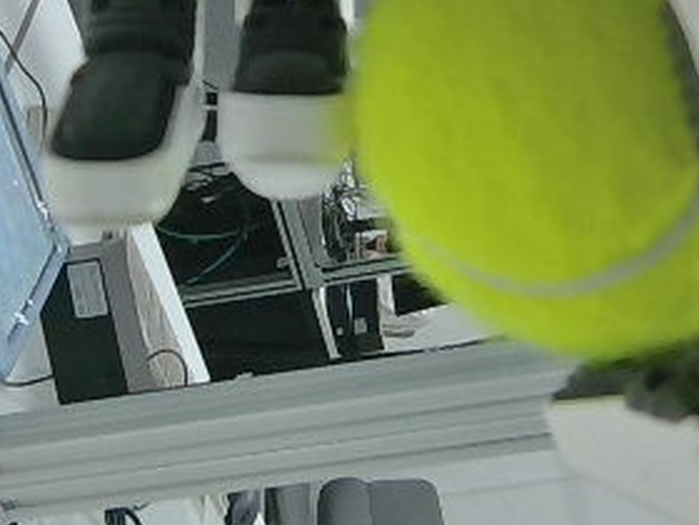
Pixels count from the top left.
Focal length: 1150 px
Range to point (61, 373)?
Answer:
1.069 meters
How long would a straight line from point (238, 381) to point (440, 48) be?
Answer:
0.552 meters
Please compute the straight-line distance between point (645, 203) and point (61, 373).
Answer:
1.012 meters
